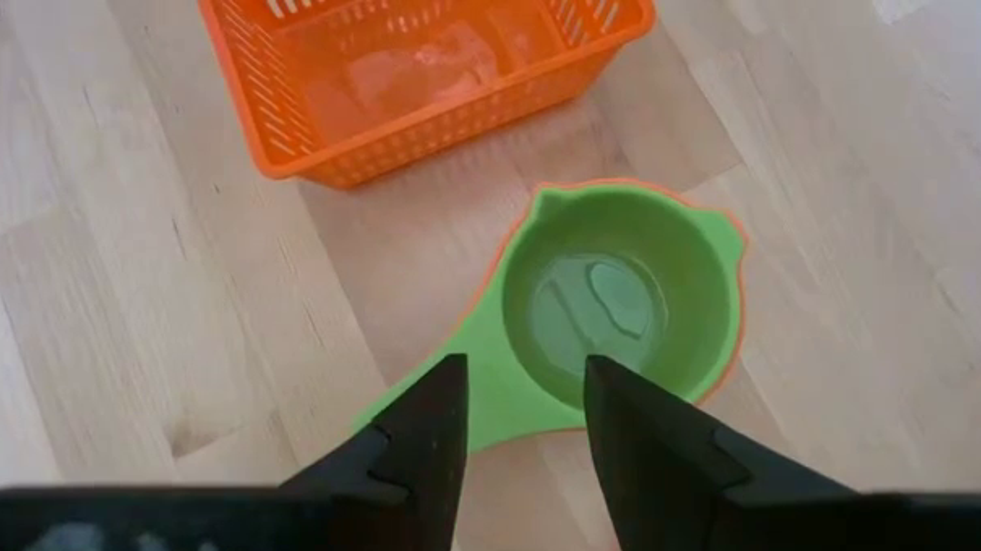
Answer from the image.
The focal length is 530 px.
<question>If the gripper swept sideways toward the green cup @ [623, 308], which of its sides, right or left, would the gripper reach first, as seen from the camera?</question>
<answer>left</answer>
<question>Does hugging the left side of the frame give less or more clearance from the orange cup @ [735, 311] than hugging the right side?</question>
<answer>more</answer>
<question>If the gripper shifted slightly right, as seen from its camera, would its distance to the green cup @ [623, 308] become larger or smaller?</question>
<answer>smaller</answer>
